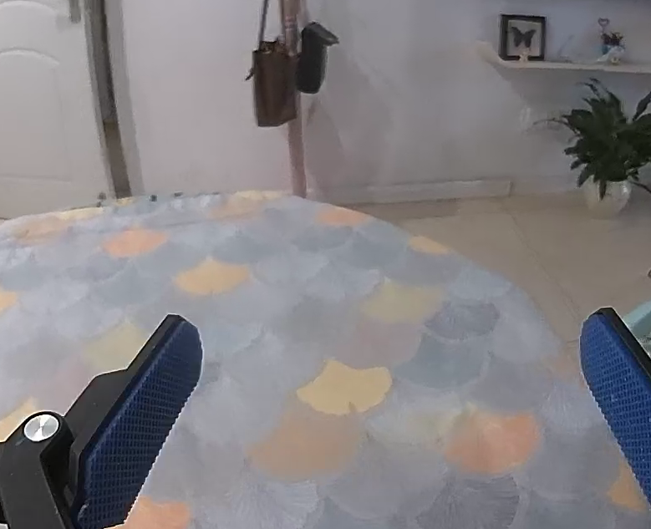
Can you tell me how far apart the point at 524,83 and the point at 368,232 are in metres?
1.68

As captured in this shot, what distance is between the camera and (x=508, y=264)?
5.402 ft

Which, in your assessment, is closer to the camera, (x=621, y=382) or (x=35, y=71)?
(x=621, y=382)

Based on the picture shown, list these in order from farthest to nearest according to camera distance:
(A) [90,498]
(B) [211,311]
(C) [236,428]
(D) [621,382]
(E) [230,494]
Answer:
(B) [211,311] > (C) [236,428] > (E) [230,494] > (D) [621,382] > (A) [90,498]

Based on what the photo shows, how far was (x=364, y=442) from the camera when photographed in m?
0.27

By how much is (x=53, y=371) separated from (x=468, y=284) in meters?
0.30

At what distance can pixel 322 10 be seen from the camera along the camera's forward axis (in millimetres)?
1655

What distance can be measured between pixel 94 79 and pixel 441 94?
4.301 feet

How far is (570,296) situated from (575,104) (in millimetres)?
877

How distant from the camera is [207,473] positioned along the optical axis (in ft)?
0.82

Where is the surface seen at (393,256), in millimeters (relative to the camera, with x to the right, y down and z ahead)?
(55, -6, 415)

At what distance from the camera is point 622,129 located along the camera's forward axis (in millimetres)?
1594

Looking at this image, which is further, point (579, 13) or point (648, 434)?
point (579, 13)

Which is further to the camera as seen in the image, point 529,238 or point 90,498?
point 529,238

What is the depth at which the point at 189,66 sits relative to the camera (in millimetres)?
1742

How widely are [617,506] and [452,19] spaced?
1800mm

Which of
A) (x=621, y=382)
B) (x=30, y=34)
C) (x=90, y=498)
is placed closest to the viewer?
(x=90, y=498)

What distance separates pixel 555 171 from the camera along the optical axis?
6.590 ft

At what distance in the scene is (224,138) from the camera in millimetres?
1898

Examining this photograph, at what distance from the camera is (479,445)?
0.26m

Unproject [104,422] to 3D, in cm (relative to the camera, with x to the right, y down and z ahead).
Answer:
(-3.6, 2.6, 7.6)

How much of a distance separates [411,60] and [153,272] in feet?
5.30

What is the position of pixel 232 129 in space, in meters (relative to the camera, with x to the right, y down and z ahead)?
(-0.358, -0.499, 1.878)
